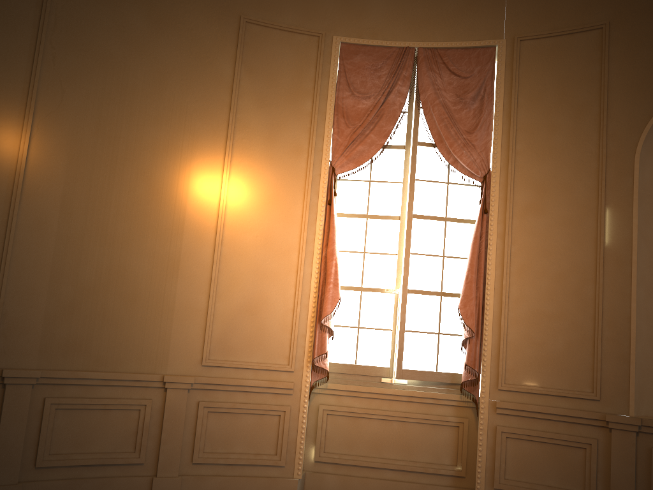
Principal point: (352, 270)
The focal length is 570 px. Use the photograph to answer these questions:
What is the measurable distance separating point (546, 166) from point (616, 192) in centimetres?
55

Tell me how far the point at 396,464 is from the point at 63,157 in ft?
11.0

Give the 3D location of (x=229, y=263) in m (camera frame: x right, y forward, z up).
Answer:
(-0.96, 4.38, 0.06)

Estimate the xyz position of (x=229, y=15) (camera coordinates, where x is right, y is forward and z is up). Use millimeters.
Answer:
(-995, 4563, 2061)

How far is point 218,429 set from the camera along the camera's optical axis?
13.9 ft

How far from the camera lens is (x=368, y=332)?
4.68m

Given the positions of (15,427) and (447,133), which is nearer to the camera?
(15,427)

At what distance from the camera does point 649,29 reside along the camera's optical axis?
13.5ft

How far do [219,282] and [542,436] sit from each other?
2637mm

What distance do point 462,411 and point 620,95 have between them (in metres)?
2.68

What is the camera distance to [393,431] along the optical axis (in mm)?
4551

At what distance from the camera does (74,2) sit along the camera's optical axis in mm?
3984

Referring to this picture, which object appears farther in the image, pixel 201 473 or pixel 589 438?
pixel 201 473

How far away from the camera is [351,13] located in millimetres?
4801

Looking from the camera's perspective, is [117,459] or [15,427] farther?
[117,459]

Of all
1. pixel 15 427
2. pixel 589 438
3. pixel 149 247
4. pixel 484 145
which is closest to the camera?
pixel 15 427

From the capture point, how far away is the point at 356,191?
4.85m

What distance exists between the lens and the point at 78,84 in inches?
156

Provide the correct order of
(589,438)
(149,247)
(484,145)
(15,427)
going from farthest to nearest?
(484,145), (149,247), (589,438), (15,427)

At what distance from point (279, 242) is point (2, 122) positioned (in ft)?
6.62

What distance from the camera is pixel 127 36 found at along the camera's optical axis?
419cm

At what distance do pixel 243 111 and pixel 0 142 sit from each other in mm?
1714

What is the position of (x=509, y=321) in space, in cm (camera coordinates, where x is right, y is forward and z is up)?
(119, 427, -38)
